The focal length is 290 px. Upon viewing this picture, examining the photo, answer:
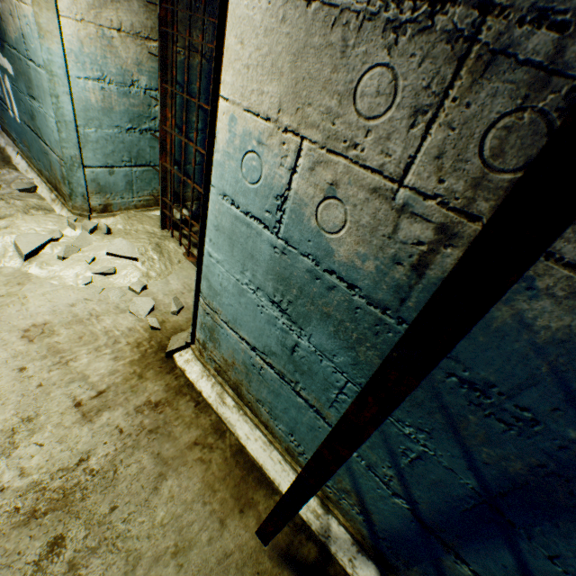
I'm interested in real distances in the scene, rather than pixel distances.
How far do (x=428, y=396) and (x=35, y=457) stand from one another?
179 centimetres

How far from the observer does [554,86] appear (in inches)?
20.0

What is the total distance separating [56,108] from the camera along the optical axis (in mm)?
2176

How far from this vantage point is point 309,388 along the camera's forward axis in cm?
124

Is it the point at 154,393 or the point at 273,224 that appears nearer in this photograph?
the point at 273,224

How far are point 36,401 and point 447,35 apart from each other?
2.26 m

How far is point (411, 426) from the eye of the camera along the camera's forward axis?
0.95 meters

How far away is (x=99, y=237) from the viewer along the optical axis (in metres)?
2.65

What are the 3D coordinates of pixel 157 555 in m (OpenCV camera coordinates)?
(-0.56, 1.15, 1.24)

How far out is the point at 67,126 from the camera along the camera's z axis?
2252 millimetres

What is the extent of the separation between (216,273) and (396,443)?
105 centimetres

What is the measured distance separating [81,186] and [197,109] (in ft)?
4.34

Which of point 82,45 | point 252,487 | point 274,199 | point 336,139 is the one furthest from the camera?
point 82,45

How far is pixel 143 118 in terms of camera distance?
2.57 meters

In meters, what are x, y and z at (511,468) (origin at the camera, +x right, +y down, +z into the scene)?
(0.60, 0.49, 0.78)

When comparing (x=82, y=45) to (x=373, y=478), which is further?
(x=82, y=45)

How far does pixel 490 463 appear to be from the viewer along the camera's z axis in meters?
0.81

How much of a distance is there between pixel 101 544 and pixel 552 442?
1.68 m

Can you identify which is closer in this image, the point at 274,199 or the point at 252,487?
the point at 274,199

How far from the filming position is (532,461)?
735mm

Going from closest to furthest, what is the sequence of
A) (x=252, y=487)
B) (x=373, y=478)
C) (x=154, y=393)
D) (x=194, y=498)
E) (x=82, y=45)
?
(x=373, y=478) → (x=194, y=498) → (x=252, y=487) → (x=154, y=393) → (x=82, y=45)

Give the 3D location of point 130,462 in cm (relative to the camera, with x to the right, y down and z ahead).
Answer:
(-81, 89, 147)

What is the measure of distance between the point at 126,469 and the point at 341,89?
6.06ft
